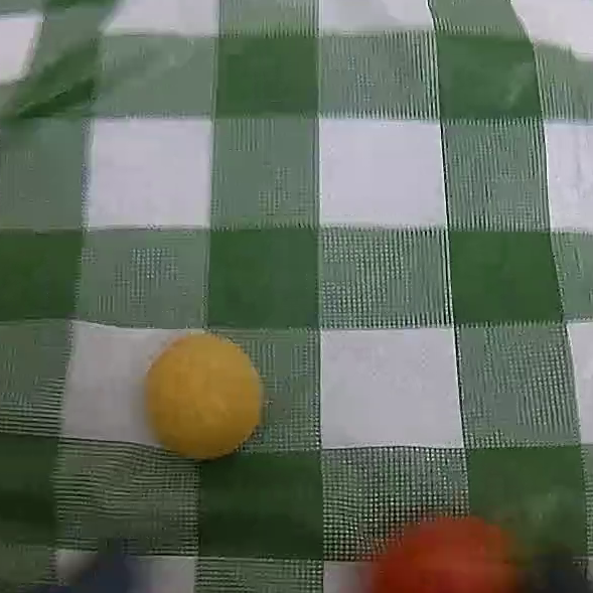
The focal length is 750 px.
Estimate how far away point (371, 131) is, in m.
0.197
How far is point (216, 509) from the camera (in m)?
0.166
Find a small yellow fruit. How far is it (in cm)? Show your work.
Position in the image: (201, 393)
Opposite edges: (203, 332), (203, 458)
Span in the image = 458 − 332 = 126 px
Actual span ≈ 2.8 cm
Depth = focal length × actual span / span in the image = 750 × 2.8 / 126 = 16.7 cm
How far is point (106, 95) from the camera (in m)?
0.196
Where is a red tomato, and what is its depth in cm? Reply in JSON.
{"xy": [442, 588], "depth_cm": 14.4}
